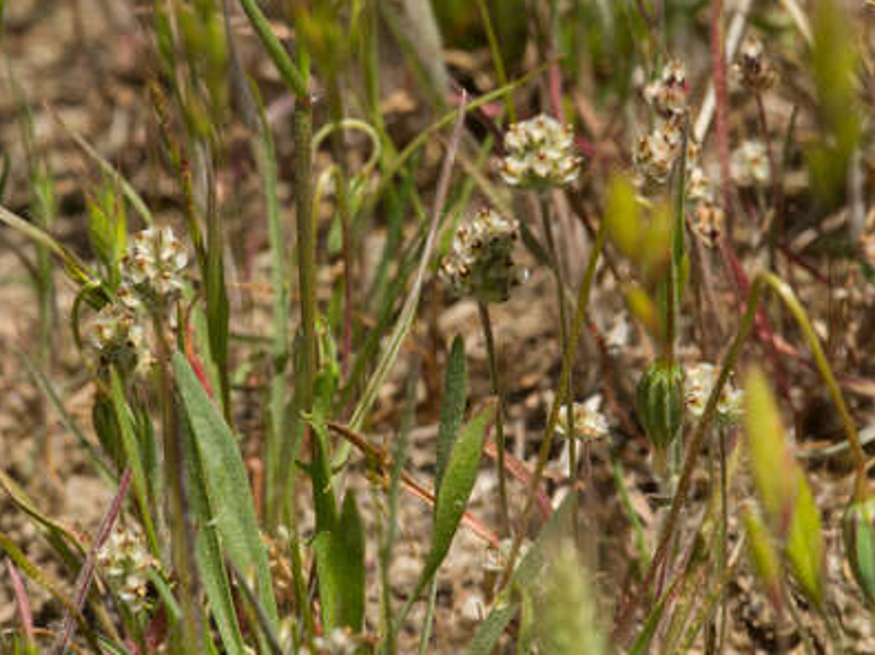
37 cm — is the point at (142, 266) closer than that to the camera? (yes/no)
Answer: Yes.
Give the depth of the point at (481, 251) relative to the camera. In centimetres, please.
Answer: About 20 cm.
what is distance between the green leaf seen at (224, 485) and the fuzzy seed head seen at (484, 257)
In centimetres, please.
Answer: About 4 cm.
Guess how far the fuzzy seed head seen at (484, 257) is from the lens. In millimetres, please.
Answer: About 202 mm.
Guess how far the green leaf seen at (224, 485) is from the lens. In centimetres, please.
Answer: About 21 cm.
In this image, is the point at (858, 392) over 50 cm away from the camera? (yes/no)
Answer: No.
